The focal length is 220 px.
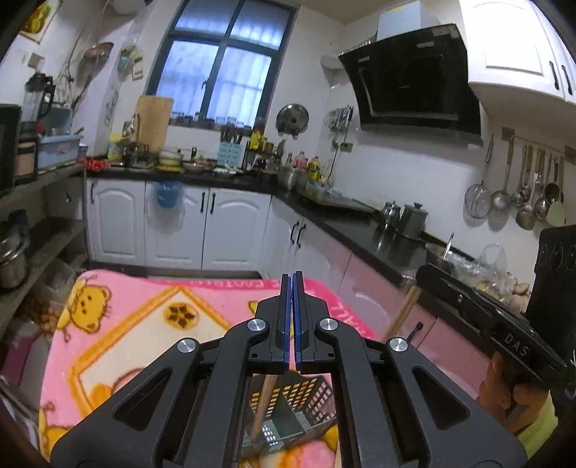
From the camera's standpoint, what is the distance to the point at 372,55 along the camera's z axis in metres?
0.917

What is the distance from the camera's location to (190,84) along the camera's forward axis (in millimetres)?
1500

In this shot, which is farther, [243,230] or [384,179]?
[243,230]

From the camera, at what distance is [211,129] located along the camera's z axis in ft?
5.407

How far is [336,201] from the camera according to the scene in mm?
1163

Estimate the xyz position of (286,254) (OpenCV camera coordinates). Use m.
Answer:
(-0.008, 0.138, 1.233)

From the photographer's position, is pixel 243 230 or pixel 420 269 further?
pixel 243 230

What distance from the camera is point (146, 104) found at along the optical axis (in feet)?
4.222

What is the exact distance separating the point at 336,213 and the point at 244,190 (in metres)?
0.612

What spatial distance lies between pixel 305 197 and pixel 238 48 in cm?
160.5

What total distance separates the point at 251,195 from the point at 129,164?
846 mm

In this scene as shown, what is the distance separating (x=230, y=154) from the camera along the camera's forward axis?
5.676 ft

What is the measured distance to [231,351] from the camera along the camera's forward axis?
6.2cm

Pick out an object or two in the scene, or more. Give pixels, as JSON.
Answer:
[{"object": "black mesh utensil basket", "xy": [306, 418]}]

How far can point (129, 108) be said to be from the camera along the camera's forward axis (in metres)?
1.247

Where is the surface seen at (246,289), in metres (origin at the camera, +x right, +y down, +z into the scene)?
(-0.122, 0.176, 0.626)

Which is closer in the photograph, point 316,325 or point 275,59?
point 316,325

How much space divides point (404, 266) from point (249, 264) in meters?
1.175
